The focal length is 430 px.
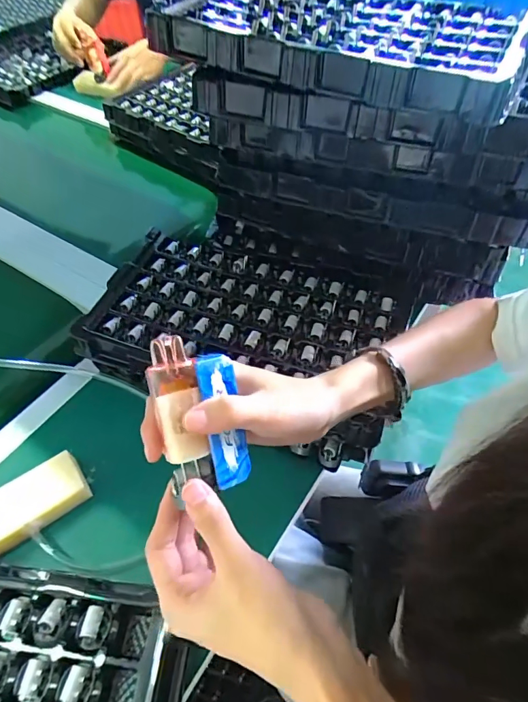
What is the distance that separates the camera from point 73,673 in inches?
12.30

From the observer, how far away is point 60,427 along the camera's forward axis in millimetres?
493

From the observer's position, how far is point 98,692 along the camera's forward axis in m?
0.308

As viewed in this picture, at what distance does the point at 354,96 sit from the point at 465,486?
0.352m

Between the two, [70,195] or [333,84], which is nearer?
[333,84]

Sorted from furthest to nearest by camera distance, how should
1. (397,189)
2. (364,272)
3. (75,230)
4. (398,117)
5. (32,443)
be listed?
1. (75,230)
2. (364,272)
3. (32,443)
4. (397,189)
5. (398,117)

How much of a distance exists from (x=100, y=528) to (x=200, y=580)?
0.222 metres

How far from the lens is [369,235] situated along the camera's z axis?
0.492 m

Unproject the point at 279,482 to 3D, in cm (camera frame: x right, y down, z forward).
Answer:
(1.5, 13.1, 43.0)

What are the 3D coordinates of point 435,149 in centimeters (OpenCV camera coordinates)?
(15.5, -18.2, 38.6)

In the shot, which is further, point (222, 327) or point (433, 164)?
point (222, 327)

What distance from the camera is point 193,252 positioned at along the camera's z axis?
0.576m

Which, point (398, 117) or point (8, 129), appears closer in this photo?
point (398, 117)

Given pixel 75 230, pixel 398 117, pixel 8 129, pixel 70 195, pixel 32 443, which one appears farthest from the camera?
pixel 75 230

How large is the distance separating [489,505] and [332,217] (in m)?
0.329

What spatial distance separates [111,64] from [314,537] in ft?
3.596

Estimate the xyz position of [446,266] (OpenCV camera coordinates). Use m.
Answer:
(0.209, -0.097, 0.492)

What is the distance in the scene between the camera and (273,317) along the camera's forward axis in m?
0.504

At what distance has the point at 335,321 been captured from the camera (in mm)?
498

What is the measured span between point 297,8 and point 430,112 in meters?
0.224

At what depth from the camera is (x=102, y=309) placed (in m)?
0.515

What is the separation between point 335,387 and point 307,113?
267 mm

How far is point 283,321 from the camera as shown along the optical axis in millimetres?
501
